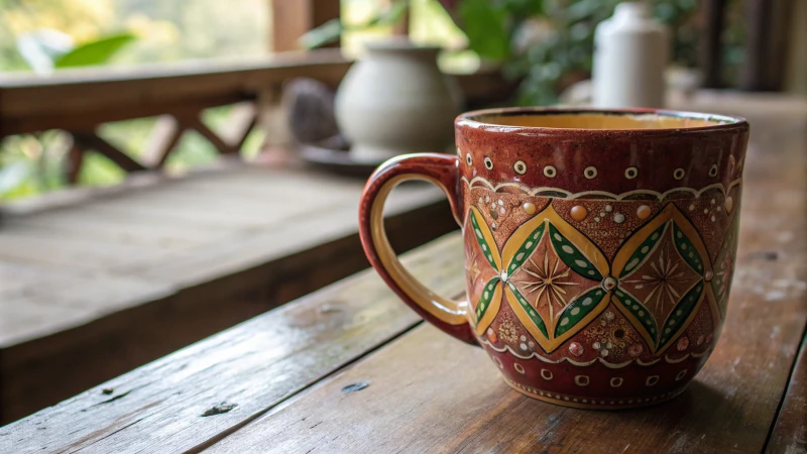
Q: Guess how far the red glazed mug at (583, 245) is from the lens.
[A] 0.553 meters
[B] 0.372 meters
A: B
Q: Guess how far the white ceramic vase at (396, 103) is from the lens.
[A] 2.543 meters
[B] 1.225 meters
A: B
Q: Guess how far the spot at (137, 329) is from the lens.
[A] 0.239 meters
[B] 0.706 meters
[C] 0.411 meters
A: B
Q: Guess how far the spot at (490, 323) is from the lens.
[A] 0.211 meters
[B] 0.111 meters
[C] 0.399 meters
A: C
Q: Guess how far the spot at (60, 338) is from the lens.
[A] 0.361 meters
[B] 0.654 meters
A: B
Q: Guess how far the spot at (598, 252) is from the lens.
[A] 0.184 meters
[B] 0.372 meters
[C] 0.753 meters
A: B
